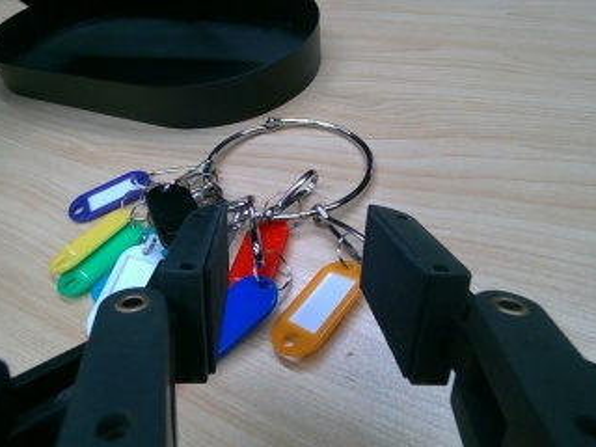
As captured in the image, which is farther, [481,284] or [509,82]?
[509,82]

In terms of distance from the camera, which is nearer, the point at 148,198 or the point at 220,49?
the point at 148,198

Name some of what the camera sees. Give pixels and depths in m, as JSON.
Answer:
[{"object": "tags", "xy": [317, 311], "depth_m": 0.155}]

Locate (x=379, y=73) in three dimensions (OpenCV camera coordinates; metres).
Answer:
(0.053, -0.099, 0.273)

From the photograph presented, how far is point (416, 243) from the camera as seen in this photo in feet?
0.286

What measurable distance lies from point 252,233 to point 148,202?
0.169 feet

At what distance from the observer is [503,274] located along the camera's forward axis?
0.166m

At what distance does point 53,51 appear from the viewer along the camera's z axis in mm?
351

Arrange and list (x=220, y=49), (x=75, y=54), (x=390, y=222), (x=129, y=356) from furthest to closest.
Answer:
(x=75, y=54) → (x=220, y=49) → (x=390, y=222) → (x=129, y=356)

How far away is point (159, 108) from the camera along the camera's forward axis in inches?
9.62

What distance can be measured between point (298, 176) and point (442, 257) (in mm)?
139

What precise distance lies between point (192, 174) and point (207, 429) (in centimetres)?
12.4

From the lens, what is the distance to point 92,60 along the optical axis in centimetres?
32.9

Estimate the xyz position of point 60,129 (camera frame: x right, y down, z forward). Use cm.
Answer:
(-16.4, -6.5, 26.4)

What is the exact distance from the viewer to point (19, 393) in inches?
2.32

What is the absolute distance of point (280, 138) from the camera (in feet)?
0.775

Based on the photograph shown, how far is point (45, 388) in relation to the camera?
2.44 inches

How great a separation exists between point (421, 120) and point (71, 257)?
0.651 ft
